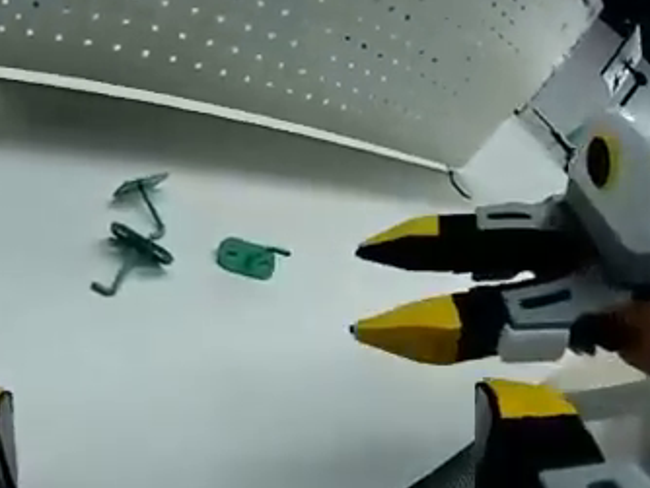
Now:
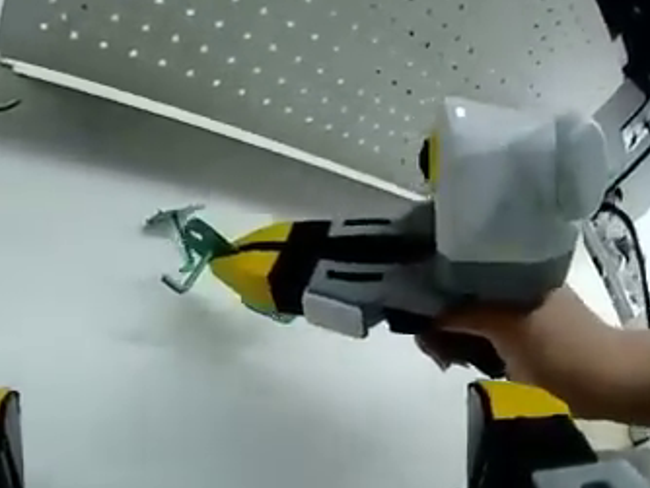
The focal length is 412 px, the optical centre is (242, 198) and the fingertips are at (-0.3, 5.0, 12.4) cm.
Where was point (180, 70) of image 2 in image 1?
[135, 52]
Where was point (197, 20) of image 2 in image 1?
[145, 2]
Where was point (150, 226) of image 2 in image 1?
[118, 199]
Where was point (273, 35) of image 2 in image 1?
[229, 11]
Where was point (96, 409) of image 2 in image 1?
[82, 386]
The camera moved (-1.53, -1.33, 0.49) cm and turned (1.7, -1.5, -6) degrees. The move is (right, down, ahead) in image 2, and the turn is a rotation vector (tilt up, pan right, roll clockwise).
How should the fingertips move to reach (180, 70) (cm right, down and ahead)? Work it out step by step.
In image 1: (135, 52)
Lens distortion: too large to triangulate
Depth by eye ≈ 33.1 cm
Right of the camera ≈ -5.3 cm
Down from the camera ≈ -10.7 cm
From the fingertips = (right, down, depth) - fingertips = (-5.3, -10.7, 33.1) - (-0.3, 5.0, 12.4) = (-5.0, -15.7, 20.7) cm
Between the fingers? no
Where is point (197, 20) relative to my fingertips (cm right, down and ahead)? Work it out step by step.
In image 1: (145, 2)
Lens distortion: too large to triangulate
Depth by eye ≈ 29.7 cm
Right of the camera ≈ -3.5 cm
Down from the camera ≈ -13.9 cm
From the fingertips = (right, down, depth) - fingertips = (-3.5, -13.9, 29.7) - (-0.3, 5.0, 12.4) = (-3.2, -18.9, 17.3) cm
Between the fingers? no
